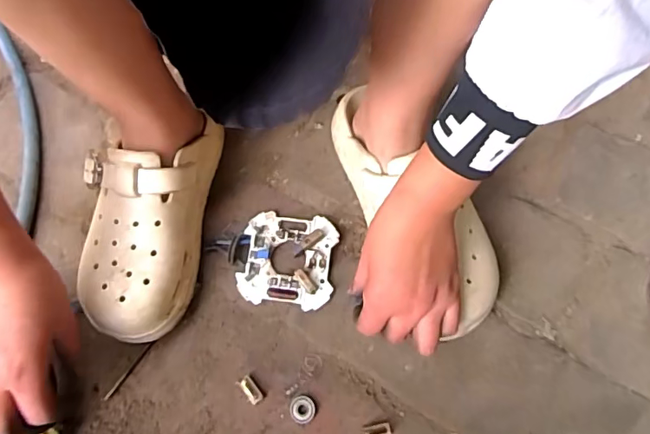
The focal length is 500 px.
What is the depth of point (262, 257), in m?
0.477
